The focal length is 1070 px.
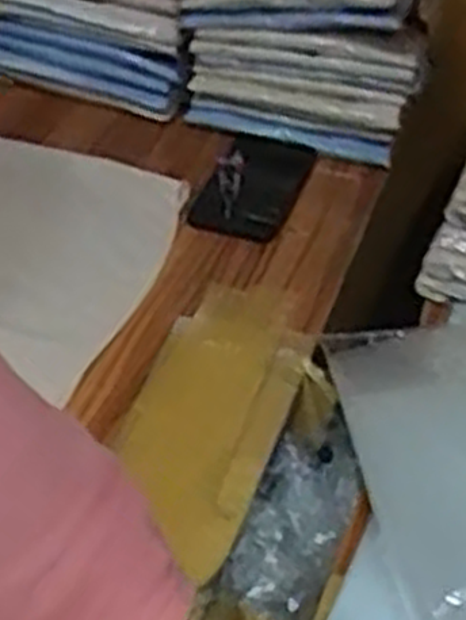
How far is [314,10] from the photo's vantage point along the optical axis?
1028 mm

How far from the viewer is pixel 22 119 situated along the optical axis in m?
1.167

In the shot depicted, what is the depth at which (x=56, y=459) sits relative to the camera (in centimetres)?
34.9

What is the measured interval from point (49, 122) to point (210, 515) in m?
0.621

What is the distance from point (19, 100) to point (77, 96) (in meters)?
0.067

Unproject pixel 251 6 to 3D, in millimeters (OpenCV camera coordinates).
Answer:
(17, -292, 1045)

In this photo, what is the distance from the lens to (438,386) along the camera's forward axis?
2.296 feet

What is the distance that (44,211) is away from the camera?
1.052m

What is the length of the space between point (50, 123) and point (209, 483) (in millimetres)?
600

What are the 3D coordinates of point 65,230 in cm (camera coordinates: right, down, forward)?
(-16.3, -7.7, 103.8)

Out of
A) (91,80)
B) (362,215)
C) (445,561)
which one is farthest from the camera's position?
(91,80)

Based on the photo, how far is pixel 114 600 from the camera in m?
0.385

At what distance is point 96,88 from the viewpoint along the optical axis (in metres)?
1.135

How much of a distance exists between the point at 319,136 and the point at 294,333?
298 millimetres

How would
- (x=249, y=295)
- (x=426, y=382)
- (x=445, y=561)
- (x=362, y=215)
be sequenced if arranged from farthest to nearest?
(x=362, y=215), (x=249, y=295), (x=426, y=382), (x=445, y=561)

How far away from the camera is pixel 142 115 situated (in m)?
1.127

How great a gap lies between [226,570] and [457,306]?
338 millimetres

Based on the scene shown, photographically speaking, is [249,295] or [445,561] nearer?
[445,561]

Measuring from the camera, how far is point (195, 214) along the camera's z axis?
100.8 centimetres

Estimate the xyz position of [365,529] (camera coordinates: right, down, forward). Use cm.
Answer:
(8.1, 13.5, 65.2)

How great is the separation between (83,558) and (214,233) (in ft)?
1.994

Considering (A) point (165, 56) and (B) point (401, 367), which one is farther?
(A) point (165, 56)

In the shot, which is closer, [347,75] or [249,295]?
[249,295]
